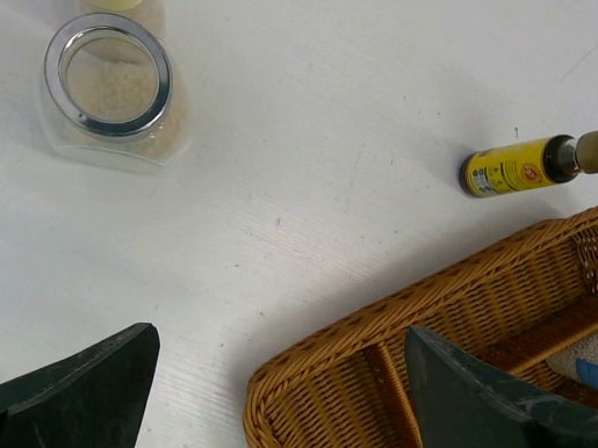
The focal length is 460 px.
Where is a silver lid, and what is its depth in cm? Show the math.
Position in the image: (88, 28)
Endpoints: (67, 118), (151, 33)
Size in pixels = sqrt((151 - 67)^2 + (118 - 33)^2) = 120 px
Physical size: about 6.9 cm
Depth = focal length * physical size / size in pixels = 460 * 6.9 / 120 = 26.4 cm
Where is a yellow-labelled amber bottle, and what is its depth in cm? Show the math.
Position in the image: (550, 161)
Endpoints: (544, 138), (553, 183)
Size in pixels = sqrt((553 - 544)^2 + (183 - 138)^2) = 46 px
Physical size: about 3.5 cm
Depth = focal length * physical size / size in pixels = 460 * 3.5 / 46 = 35.0 cm
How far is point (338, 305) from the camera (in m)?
0.42
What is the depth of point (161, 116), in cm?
26.7
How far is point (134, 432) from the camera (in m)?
0.13
